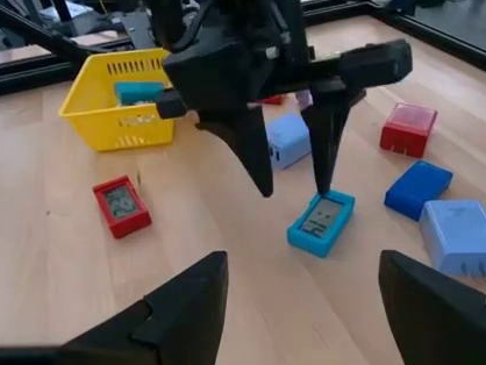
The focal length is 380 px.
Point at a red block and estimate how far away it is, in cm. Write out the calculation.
Pixel: (408, 127)
Edges: (384, 123), (429, 135)
Span in the image = √((429 - 384)² + (135 - 123)²) = 47 px
Physical span ≈ 4.5 cm
Distance from the camera = focal length · physical span / span in the image = 380 · 4.5 / 47 = 36.4 cm
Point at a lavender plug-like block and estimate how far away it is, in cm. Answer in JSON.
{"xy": [463, 236], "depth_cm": 27.7}
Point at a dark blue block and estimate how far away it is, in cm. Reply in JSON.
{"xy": [416, 188], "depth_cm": 33.1}
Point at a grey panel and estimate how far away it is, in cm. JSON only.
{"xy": [121, 206], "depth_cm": 34.0}
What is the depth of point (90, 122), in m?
0.384
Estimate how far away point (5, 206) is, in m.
0.366
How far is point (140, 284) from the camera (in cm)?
29.2
